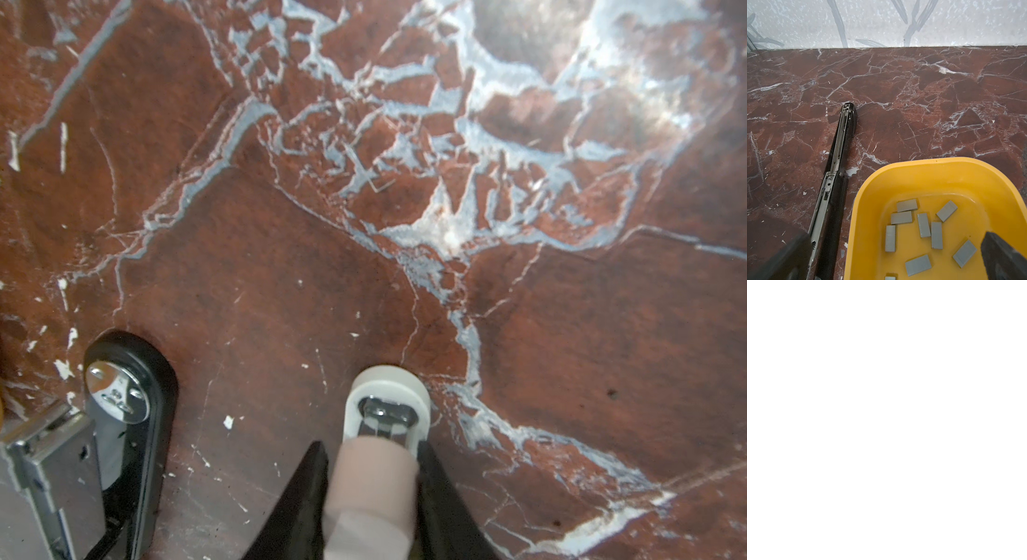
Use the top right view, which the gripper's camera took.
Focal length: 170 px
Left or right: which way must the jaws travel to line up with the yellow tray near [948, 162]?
Going by the photo, right.

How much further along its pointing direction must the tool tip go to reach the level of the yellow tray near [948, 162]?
Roughly 102 millimeters ahead of the tips.

